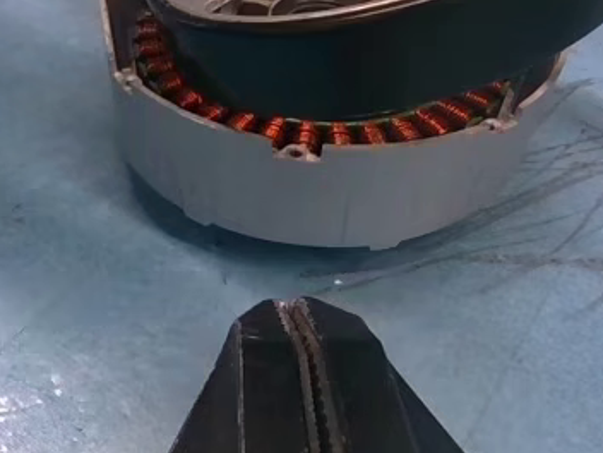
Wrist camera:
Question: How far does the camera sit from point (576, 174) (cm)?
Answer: 16.4 centimeters.

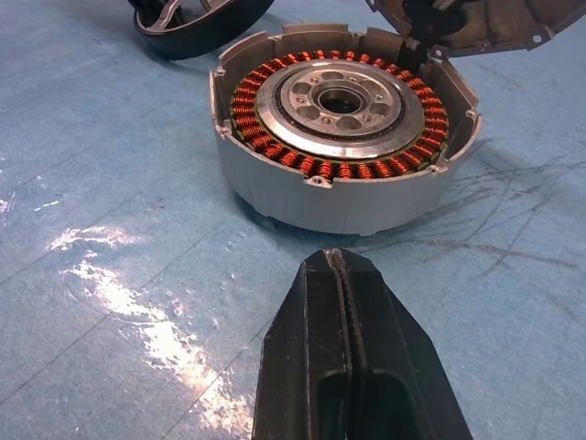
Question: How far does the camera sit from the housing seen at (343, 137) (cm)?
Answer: 12.4 centimeters.

